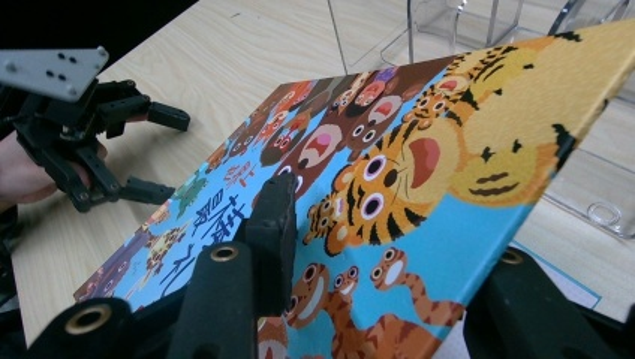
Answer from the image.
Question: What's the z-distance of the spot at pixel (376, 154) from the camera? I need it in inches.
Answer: Its depth is about 4.5 inches.

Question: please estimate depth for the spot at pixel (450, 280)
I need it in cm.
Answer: Maybe 6.4 centimetres.

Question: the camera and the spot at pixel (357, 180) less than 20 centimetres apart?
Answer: yes

